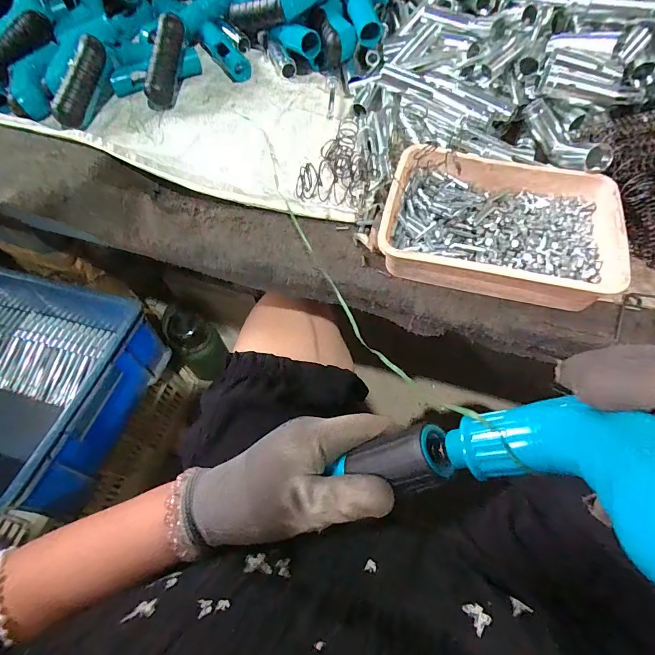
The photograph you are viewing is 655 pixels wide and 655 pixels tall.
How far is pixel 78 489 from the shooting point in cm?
57.0

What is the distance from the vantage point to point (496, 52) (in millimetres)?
428

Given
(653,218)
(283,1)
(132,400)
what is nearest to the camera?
(653,218)

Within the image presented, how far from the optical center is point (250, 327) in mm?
505

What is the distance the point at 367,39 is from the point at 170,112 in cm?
26.5

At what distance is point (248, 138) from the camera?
18.22 inches

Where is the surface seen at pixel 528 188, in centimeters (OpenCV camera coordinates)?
(19.9, -13.7, 38.5)

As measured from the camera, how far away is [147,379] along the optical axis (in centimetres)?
64.4

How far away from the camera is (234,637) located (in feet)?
0.608

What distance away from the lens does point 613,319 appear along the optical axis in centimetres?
33.3

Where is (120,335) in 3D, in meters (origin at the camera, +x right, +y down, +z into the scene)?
(-0.292, 0.012, 0.547)

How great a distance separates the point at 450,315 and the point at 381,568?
0.209 m

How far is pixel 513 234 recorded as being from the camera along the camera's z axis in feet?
1.202

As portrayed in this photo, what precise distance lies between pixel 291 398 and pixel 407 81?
0.380 metres

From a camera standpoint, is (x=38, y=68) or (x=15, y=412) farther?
(x=15, y=412)

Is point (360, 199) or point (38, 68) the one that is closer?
point (360, 199)

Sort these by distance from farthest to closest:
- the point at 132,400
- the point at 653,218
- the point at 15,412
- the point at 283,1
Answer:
the point at 15,412
the point at 132,400
the point at 283,1
the point at 653,218

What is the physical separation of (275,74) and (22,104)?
31.5 cm

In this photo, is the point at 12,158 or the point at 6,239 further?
the point at 6,239

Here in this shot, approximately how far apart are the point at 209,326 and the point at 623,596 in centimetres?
78.5

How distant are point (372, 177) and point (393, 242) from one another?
111mm

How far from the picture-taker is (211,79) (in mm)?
530

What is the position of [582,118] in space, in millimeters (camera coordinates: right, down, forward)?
(262, -215, 400)
